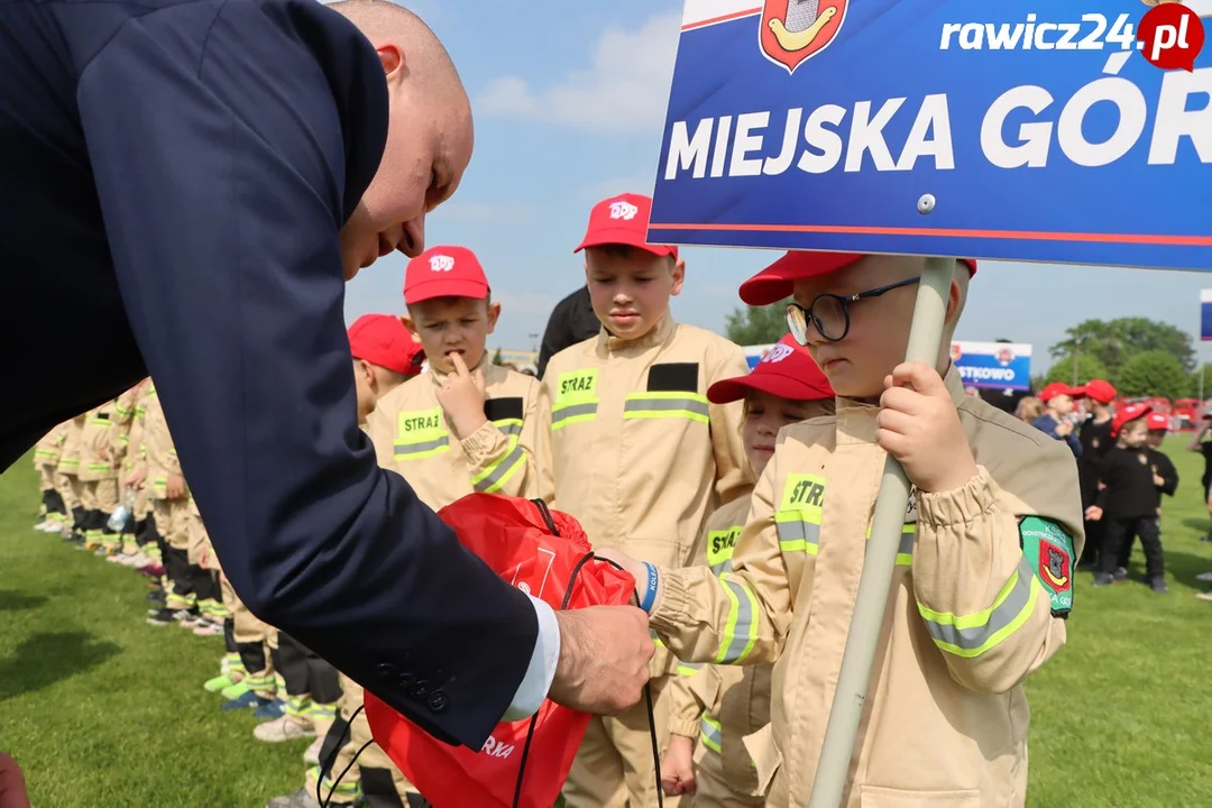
I'd like to know how much farther point <626, 395> is than the red cap at <801, 269> from where the camera is. Give it in meters. Digits only.
0.62
How far is the red cap at <801, 269> away from point <1195, 137>? Give it in meters. Digits only.
0.43
Which of point <694, 429> or point <1182, 193> is the shorter distance from the camera?
point <1182, 193>
Compute the depth of point <1195, 137> in camera coordinates. Give it in meters. Digits only.
1.04
